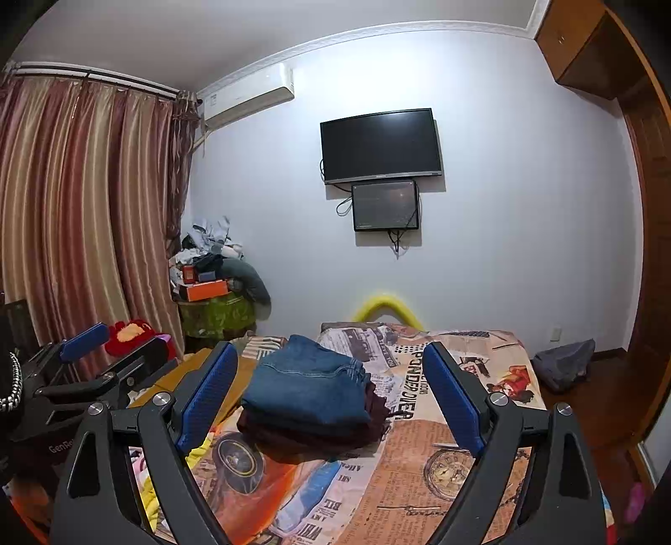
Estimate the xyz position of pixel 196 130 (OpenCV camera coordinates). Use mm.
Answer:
(-1180, -1323, 1834)

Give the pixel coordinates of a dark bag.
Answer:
[566, 365]

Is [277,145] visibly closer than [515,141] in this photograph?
No

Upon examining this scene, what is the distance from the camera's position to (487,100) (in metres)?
1.094

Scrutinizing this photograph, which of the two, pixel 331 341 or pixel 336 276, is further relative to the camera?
pixel 336 276

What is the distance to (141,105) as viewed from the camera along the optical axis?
4.132 feet

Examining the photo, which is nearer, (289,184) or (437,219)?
(437,219)

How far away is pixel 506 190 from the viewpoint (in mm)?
1189

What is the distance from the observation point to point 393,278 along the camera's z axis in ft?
5.067

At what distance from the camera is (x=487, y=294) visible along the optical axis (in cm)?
134.6

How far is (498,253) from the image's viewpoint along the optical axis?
1281 mm

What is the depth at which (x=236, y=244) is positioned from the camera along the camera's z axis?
185.5cm

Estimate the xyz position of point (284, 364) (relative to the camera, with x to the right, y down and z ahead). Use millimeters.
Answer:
(-96, 190, 543)

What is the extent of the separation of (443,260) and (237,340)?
1236mm

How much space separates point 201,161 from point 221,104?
54.3 centimetres

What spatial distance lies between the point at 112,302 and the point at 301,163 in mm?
1561

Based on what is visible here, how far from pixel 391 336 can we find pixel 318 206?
1.043 m

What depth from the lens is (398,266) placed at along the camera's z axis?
1.520 metres
